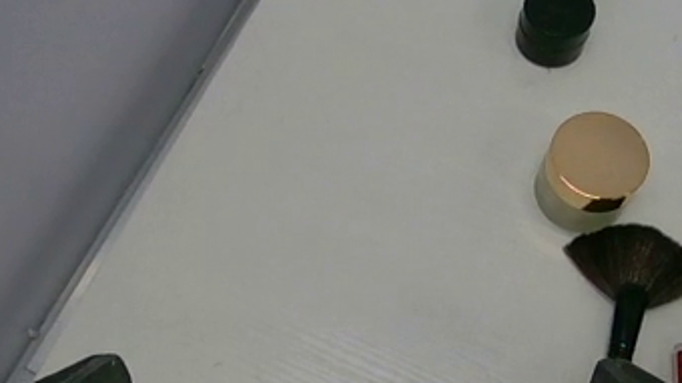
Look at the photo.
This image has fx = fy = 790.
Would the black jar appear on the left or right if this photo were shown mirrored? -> left
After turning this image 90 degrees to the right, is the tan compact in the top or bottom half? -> bottom
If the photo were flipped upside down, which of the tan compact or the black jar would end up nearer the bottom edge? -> the black jar
